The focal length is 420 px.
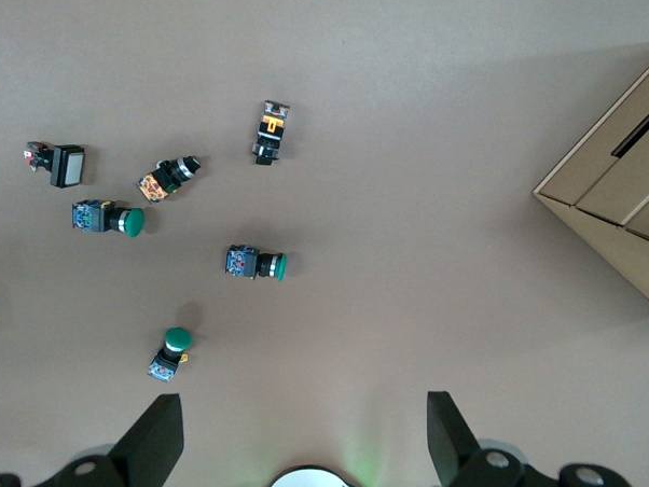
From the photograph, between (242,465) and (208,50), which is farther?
(242,465)

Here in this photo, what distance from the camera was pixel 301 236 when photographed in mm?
574

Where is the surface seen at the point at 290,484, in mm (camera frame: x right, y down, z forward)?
(-57, 404, 693)

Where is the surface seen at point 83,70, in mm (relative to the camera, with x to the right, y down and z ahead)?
(-287, -206, 499)

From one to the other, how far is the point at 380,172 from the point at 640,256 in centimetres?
30.4

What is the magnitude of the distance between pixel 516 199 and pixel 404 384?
329 mm

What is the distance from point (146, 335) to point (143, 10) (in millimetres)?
431

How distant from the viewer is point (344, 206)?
22.11 inches

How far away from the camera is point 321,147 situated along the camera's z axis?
0.535 meters

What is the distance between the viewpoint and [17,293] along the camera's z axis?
59.2 centimetres

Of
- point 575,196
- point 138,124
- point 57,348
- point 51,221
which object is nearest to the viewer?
point 575,196

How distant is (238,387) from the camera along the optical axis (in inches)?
25.75

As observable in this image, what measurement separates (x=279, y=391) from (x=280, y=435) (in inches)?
3.53

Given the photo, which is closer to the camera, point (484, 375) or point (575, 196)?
point (575, 196)

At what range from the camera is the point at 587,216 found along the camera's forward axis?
0.449m

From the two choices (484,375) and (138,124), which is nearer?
(138,124)

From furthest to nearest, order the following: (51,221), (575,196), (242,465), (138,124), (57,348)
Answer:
(242,465), (57,348), (51,221), (138,124), (575,196)

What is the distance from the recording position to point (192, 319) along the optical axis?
61.2 centimetres

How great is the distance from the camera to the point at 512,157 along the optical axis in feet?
1.788

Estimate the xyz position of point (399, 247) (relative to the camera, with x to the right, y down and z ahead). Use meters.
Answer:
(0.105, 0.005, 0.583)

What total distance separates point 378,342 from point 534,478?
539 mm

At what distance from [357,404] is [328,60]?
0.511 meters

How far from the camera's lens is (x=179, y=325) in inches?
24.20
